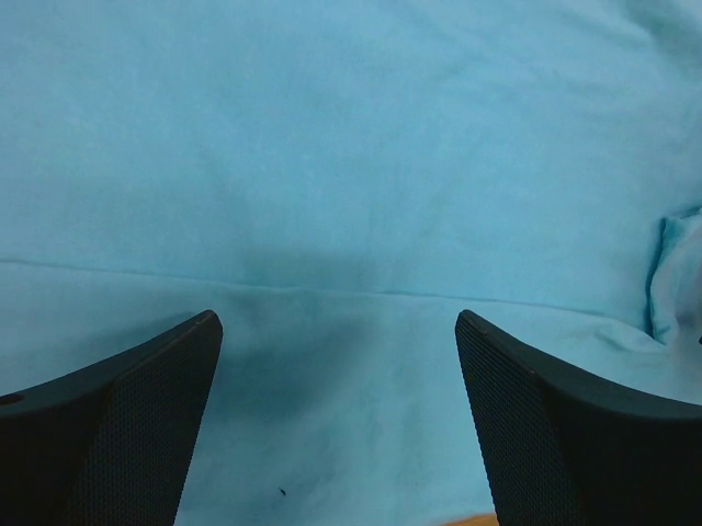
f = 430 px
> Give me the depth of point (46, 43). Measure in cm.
13.7
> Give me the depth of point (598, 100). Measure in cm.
23.7
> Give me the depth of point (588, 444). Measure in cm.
6.7
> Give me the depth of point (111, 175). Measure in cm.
14.6
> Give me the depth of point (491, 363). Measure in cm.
11.3
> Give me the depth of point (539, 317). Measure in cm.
22.3
